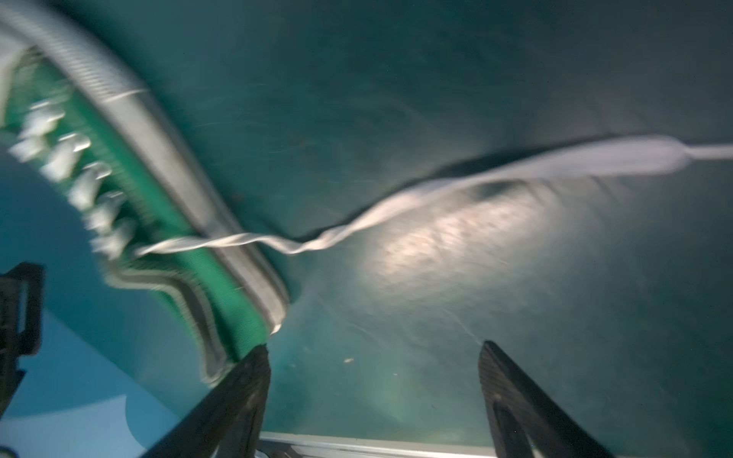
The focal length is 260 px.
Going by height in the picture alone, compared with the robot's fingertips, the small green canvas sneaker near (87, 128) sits higher.
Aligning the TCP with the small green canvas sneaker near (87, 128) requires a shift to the left.
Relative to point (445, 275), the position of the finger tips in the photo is lower.
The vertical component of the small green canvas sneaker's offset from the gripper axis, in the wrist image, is 6.0 centimeters up.
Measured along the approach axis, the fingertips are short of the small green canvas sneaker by 8.8 centimeters.
